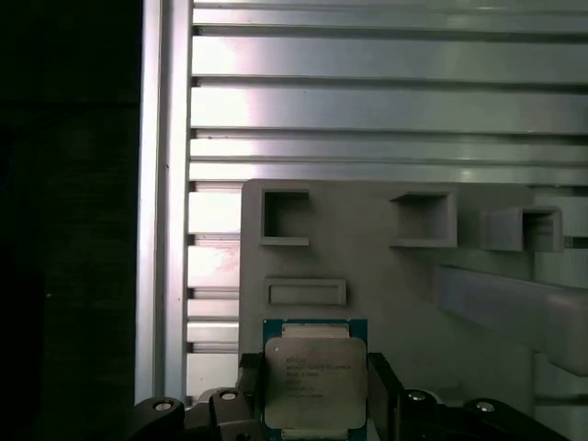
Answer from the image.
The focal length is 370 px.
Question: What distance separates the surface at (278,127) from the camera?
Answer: 27.5 centimeters or so.

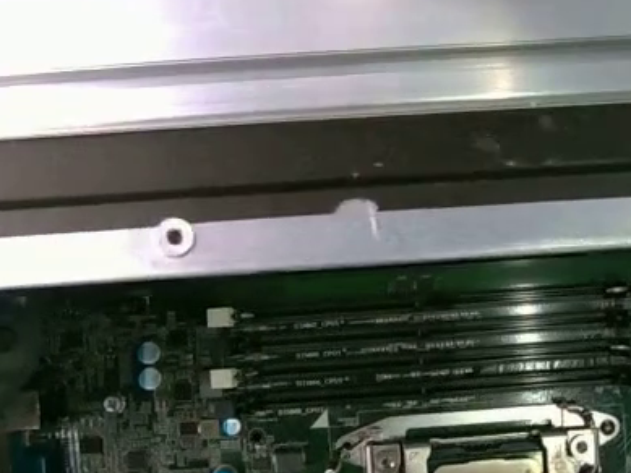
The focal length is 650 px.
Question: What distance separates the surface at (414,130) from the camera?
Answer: 8.2 centimeters or so.

